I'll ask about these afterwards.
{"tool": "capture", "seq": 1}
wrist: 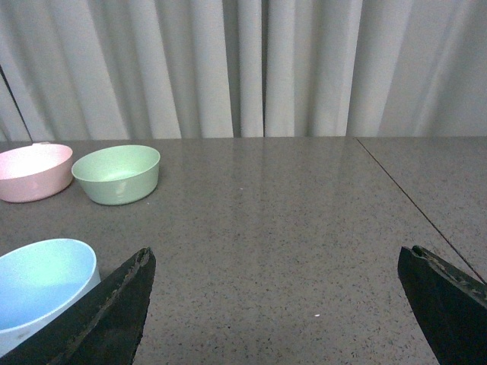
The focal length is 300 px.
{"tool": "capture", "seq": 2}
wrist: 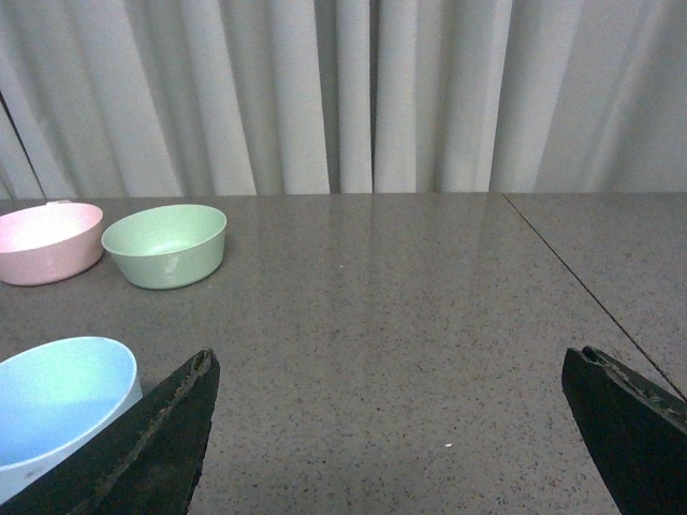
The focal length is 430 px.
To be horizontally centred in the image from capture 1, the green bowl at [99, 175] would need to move right.
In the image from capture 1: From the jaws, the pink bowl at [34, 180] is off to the left as seen in the photo.
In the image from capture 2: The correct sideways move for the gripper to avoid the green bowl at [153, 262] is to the right.
